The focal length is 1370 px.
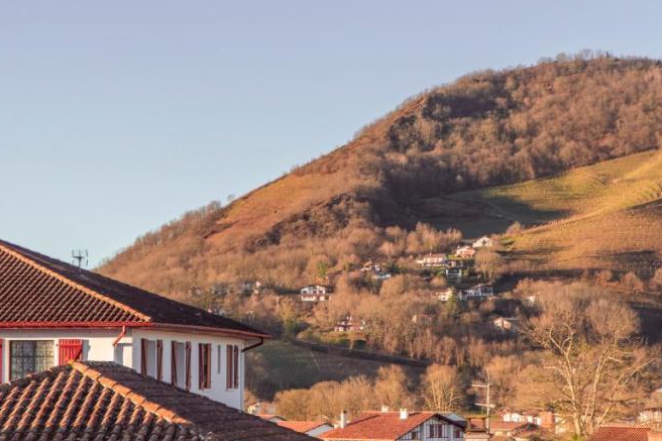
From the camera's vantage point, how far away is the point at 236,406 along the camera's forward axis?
4179cm

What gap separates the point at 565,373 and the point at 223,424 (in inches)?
2359

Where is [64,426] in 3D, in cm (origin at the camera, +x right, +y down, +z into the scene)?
(-333, 257, 1701)

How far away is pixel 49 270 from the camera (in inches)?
1382

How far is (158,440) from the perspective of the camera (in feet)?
54.1

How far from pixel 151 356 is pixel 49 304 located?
2738 millimetres

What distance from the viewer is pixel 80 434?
55.0 feet

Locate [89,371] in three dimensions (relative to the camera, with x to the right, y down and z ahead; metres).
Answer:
(-3.42, 2.14, 19.33)

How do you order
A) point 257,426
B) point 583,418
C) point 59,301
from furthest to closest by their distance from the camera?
point 583,418, point 59,301, point 257,426

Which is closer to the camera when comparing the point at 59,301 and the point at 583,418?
the point at 59,301

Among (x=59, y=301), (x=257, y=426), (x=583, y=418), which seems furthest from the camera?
(x=583, y=418)

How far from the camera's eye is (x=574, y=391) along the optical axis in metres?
75.2

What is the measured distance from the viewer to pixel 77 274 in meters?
37.2

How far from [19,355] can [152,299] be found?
7191 millimetres

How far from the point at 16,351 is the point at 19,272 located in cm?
383

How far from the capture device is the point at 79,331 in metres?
31.5

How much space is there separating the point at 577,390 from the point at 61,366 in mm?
62379

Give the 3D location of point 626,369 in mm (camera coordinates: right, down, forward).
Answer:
(16646, 8430, 77134)

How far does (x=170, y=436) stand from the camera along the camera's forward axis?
1662 centimetres

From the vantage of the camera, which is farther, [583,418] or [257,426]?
[583,418]

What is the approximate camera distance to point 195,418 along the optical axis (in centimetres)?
1799

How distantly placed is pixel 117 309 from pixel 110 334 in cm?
74
